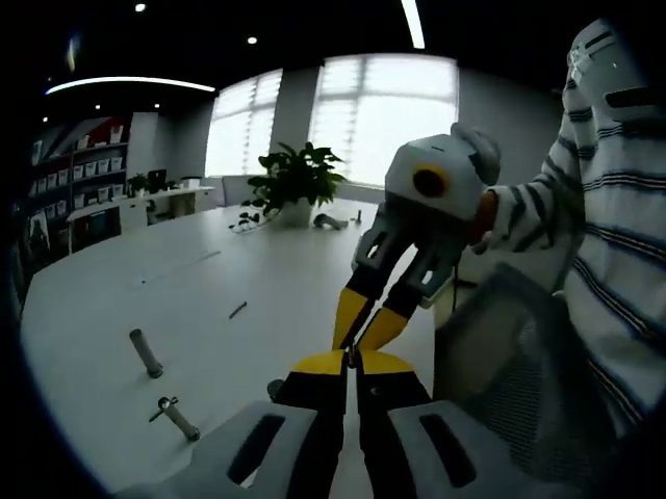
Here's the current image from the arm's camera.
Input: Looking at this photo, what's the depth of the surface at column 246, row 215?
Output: 0.74 meters
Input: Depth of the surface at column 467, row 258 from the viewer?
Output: 2.22 meters
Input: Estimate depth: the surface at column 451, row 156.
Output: 0.12 meters
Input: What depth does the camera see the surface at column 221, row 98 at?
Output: 2.93 meters
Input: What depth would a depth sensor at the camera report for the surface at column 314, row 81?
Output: 2.23 meters
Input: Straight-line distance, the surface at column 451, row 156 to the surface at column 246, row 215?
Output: 0.76 meters
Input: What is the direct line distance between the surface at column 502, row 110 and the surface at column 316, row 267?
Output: 2.63 meters
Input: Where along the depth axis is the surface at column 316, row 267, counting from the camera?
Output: 0.54 meters
